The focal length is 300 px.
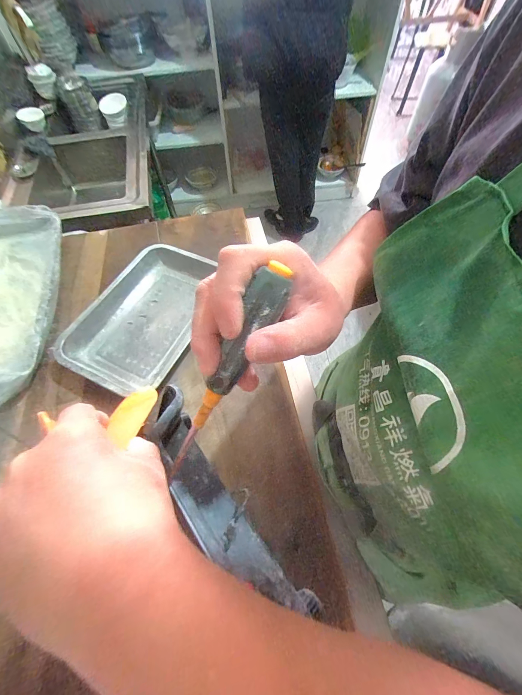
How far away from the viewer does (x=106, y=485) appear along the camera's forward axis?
5.64 inches

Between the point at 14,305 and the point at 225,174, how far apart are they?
1.681m

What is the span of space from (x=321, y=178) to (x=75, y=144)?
1.283 metres

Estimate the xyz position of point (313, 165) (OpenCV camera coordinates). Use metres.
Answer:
(0.326, -1.123, 1.830)

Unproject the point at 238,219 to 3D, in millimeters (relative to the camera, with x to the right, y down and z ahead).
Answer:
(-55, -311, 722)

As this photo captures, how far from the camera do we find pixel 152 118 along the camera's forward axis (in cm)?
149.1

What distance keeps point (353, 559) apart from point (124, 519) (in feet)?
1.213

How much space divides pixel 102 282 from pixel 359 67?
5.729 ft

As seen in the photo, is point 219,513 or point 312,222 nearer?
point 219,513

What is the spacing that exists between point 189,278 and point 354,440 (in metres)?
0.480

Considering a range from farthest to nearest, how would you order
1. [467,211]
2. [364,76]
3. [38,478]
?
[364,76]
[467,211]
[38,478]

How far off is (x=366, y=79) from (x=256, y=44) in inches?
27.01

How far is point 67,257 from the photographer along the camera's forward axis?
65.3cm

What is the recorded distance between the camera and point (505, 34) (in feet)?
0.595

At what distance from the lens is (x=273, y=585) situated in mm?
228

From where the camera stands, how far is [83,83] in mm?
1300

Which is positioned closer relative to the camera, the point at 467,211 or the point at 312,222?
the point at 467,211

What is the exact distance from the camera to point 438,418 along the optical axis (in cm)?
17.4

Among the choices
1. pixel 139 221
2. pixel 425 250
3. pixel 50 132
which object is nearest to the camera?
pixel 425 250

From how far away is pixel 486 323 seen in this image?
158 mm

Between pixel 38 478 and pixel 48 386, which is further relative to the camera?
pixel 48 386

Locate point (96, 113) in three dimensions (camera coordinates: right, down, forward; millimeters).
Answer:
(-715, -1017, 1293)

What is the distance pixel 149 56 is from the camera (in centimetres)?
134.1
